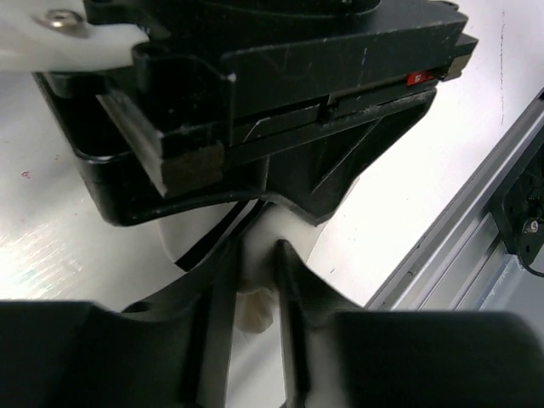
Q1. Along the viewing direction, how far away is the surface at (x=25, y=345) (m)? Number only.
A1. 0.031

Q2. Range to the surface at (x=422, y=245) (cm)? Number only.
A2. 22.7

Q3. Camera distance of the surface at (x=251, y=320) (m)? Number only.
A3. 0.157

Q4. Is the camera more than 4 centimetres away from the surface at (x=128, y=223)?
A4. Yes.

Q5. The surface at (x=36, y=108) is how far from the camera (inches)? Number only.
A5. 4.8

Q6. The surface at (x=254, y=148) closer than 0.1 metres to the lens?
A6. Yes.

